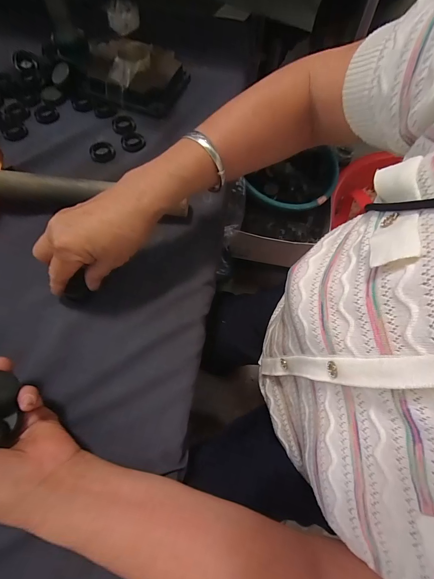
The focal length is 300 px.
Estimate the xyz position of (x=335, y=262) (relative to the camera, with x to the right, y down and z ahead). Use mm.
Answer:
(96, -21, 238)

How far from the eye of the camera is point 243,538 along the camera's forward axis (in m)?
0.21

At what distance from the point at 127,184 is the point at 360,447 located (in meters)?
0.28

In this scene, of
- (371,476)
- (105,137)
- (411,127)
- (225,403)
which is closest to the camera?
(371,476)

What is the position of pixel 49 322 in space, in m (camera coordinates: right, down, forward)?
(-0.179, 0.036, 0.319)

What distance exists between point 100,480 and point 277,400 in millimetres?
201

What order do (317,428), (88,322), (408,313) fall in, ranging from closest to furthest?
(408,313), (317,428), (88,322)

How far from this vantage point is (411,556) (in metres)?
0.15

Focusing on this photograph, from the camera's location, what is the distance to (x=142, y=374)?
0.955ft

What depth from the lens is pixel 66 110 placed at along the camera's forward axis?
0.47 meters

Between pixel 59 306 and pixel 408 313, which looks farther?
pixel 59 306

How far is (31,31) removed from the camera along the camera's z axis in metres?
0.79

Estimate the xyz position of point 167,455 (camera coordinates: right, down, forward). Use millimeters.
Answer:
(-45, 150, 261)

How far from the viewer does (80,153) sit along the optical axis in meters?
0.43

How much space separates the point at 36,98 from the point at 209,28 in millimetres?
384

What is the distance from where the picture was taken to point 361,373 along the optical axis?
18.7cm

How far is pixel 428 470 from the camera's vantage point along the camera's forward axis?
0.15 m

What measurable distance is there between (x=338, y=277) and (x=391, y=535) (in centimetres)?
16.5

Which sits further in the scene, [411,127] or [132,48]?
[132,48]

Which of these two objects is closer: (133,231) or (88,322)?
(133,231)

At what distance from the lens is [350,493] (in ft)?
0.64

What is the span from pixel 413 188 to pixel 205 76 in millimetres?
458

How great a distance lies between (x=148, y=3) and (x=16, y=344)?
0.67 m
